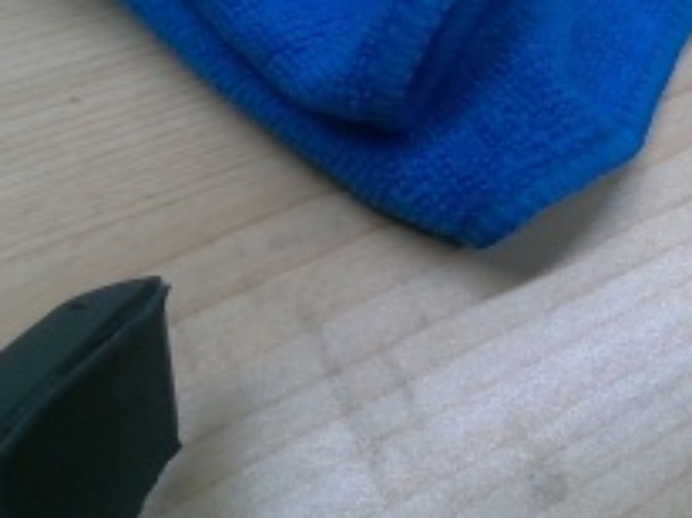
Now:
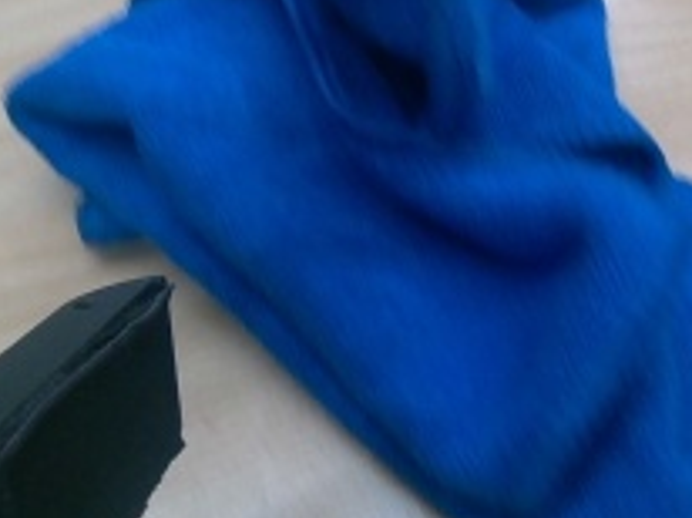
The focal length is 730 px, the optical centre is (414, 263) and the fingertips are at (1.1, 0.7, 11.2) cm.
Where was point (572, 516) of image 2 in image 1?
[444, 136]
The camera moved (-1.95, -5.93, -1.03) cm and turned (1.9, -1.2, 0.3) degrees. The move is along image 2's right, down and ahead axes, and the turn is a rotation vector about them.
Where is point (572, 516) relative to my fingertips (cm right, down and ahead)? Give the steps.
Same point in image 1: (444, 136)
Lens distortion: small
Without the rotation = (444, 136) rotated by (-1.9, 1.2, -0.3) degrees = (459, 160)
Parallax in y = 160 - 516 = -356 px
Pixels from centre = 160 - 263 = -103 px
Depth = (focal length * move down - pixels from centre * move ahead) / parallax = (730 * (-5.93) - (-103) * (-1.03)) / (-356) = (-4328.9 - 106.09) / (-356) = -4434.99 / (-356) = 12.5 cm
Right of the camera = (x - centre x) * depth / focal length = (572 - 414) * 12.5 / 730 = 2.7 cm
Down from the camera = (y - centre y) * depth / focal length = (516 - 263) * 12.5 / 730 = 4.3 cm
Offset = (right, down, depth) - fingertips = (2.7, 4.3, 12.5) - (1.1, 0.7, 11.2) = (1.6, 3.6, 1.3) cm
Between the fingers? no
